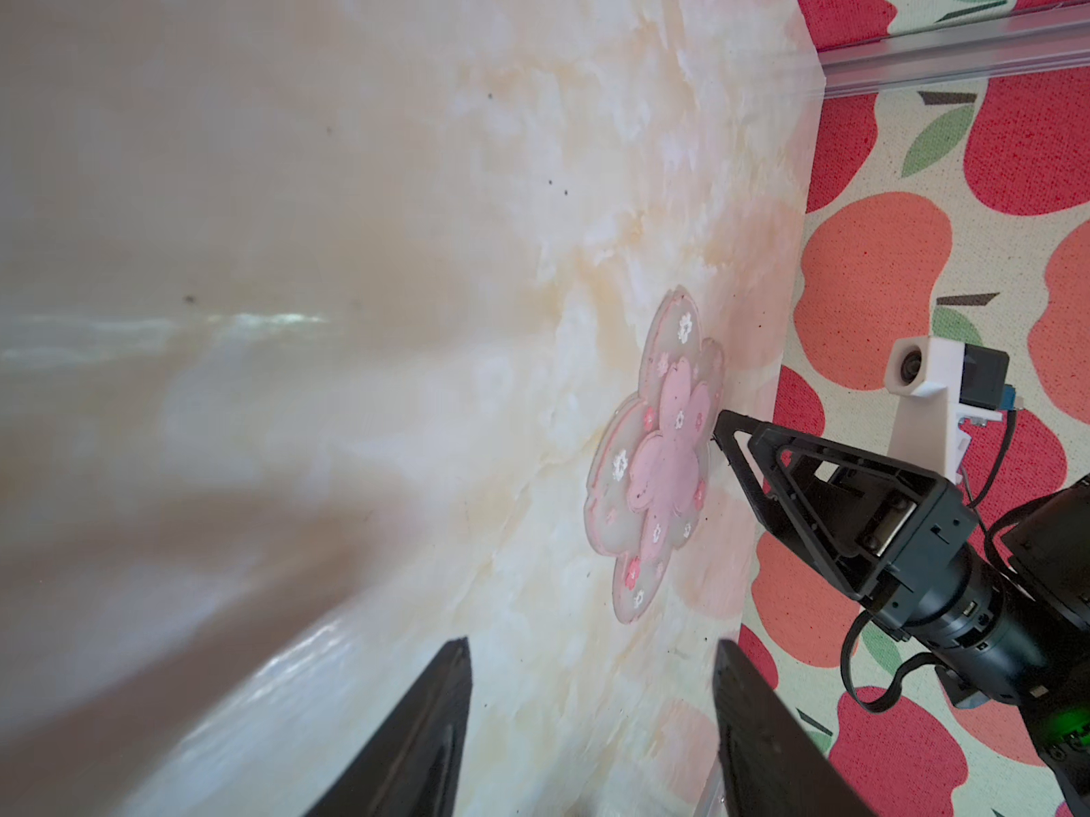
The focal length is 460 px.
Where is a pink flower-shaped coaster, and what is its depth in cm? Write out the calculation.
Pixel: (652, 455)
Endpoints: (614, 607), (695, 308)
Apparent size = sqrt((695 - 614)^2 + (607 - 308)^2) = 310 px
True size: about 14.5 cm
Distance = focal length * true size / apparent size = 460 * 14.5 / 310 = 21.5 cm
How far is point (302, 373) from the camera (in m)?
0.081
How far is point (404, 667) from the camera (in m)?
0.113
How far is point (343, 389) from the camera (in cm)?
8.8
